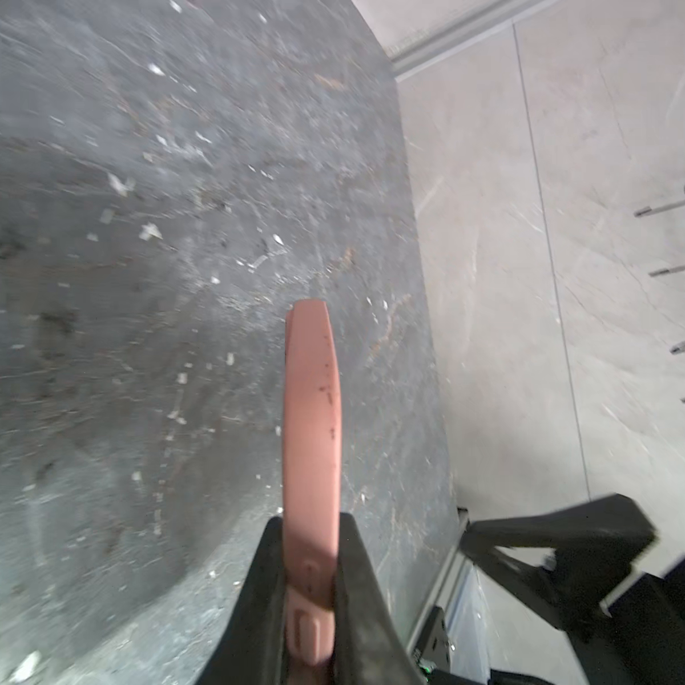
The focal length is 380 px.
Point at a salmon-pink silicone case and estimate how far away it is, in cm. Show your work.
Location: (310, 405)
Edge pixels: (282, 483), (339, 483)
Span in pixels = 339 − 282 = 57 px
Physical span ≈ 1.0 cm
Depth = focal length × physical span / span in pixels = 380 × 1.0 / 57 = 6.7 cm
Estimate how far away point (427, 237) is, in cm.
67.4
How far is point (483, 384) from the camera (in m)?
0.632
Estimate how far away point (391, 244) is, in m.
0.513
